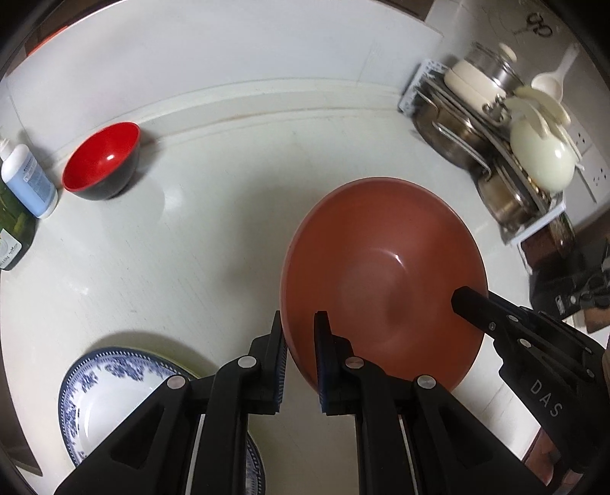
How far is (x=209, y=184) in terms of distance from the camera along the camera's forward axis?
10.09 inches

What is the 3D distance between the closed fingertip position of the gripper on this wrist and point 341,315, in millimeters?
25

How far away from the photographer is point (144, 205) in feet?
0.750

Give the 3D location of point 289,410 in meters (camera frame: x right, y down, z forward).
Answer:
(-0.012, 0.136, 0.178)

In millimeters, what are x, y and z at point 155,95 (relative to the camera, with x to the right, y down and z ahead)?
(-205, -228, 216)

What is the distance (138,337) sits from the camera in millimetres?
174

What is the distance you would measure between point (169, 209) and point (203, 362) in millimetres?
170

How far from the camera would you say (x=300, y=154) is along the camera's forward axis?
30.5 centimetres

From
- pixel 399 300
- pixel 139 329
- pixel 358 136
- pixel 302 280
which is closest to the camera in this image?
pixel 302 280

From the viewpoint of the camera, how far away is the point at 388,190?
13.1 cm

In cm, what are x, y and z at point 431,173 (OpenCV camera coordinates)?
(23.4, -15.7, 36.1)

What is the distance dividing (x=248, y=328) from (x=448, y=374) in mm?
167

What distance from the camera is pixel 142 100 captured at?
0.693 ft

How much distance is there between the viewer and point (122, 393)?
14.4cm

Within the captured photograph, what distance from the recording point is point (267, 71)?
26.9 centimetres

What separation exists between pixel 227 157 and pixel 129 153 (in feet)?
0.431

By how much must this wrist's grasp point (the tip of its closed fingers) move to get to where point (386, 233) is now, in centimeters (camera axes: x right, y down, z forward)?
(5.5, -5.1, 1.6)

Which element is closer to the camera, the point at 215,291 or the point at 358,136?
the point at 215,291

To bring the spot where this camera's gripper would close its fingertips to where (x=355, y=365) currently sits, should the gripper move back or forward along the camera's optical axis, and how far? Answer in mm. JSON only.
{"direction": "back", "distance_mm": 58}

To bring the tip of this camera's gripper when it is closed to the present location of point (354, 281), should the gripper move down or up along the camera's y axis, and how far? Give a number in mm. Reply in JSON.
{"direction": "up", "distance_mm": 21}

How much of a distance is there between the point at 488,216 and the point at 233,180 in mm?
473

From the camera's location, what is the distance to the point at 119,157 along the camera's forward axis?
0.736ft

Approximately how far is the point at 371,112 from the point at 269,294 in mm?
430

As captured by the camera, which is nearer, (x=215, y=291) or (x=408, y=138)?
(x=215, y=291)

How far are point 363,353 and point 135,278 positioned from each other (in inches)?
8.76

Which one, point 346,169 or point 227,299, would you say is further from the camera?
point 346,169

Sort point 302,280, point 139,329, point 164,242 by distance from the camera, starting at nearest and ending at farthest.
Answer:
point 302,280, point 139,329, point 164,242
